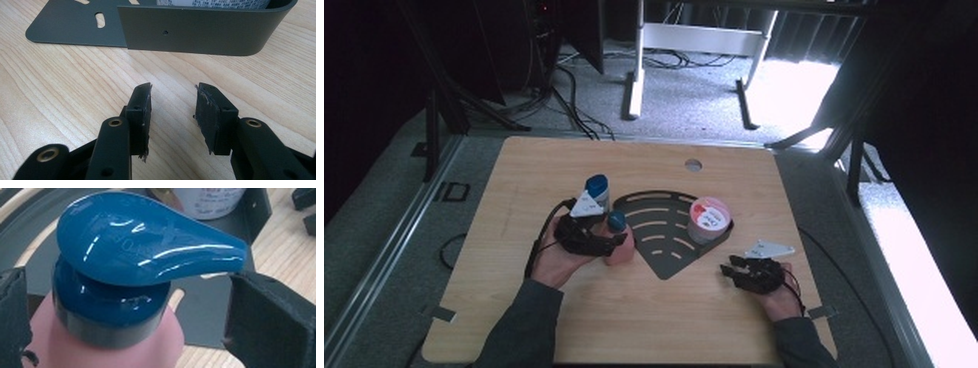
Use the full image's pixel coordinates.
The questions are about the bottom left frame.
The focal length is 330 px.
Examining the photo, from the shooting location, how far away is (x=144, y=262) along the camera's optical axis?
72mm

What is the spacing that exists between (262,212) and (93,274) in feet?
0.78

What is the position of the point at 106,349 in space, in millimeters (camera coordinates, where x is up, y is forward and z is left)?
(-24, 108, 17)

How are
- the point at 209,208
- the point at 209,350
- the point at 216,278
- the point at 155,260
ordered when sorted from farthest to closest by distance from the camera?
the point at 209,208 > the point at 216,278 > the point at 209,350 > the point at 155,260

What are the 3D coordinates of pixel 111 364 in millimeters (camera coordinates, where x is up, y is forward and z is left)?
(-30, 112, 16)

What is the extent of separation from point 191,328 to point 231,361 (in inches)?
1.35

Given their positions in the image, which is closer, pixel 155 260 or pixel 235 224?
pixel 155 260

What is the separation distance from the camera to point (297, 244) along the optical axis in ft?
1.04

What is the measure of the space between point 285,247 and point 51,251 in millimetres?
205

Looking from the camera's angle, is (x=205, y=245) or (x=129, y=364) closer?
(x=205, y=245)

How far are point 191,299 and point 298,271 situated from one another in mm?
104

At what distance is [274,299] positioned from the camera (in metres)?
0.09

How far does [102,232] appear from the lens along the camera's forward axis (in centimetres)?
8.2

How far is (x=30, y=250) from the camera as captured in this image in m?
0.25

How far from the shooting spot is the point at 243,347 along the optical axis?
3.93 inches

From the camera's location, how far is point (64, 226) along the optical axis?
0.07 meters

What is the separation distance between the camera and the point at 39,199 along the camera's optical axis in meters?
0.28
